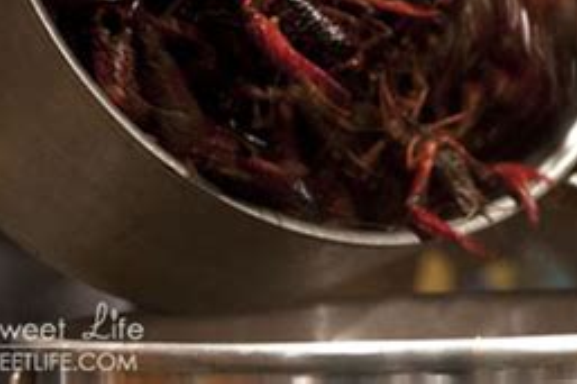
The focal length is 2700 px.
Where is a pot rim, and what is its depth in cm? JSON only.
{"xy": [521, 349], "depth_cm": 112.0}
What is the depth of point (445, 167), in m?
1.366
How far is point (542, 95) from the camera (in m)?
1.428
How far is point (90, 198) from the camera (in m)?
1.264
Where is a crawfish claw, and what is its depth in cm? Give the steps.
Location: (443, 230)
Endpoints: (409, 212), (488, 254)
Size in the image = sqrt((488 - 409)**2 + (254 - 212)**2) = 89 px
Real size ~ 4.4 cm
Distance from the camera = focal length * real size / size in the image = 2700 * 4.4 / 89 = 133.5 cm
